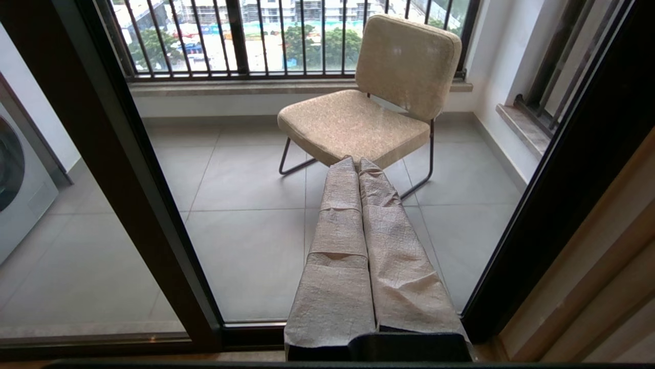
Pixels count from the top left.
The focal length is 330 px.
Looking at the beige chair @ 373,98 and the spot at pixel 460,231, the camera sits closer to the spot at pixel 460,231.
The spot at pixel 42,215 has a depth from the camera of 1.6 m.
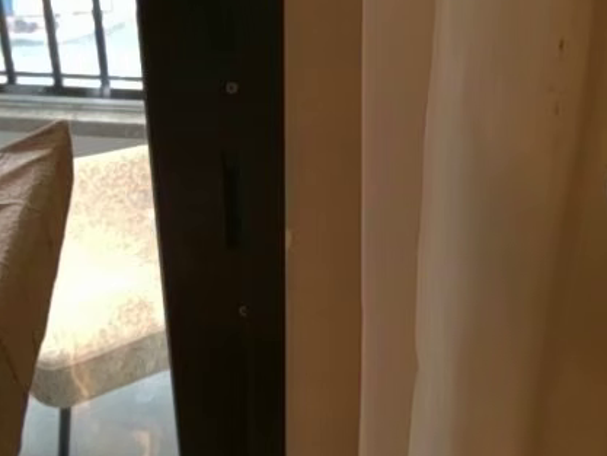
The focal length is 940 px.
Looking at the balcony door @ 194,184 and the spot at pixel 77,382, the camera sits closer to the balcony door @ 194,184.
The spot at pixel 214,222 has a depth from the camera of 0.6 m.
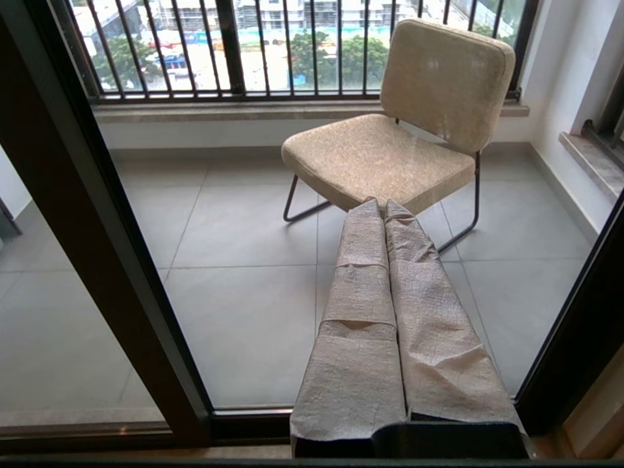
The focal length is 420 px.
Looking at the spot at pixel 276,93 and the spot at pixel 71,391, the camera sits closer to the spot at pixel 71,391.
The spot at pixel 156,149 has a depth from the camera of 2.4 m.
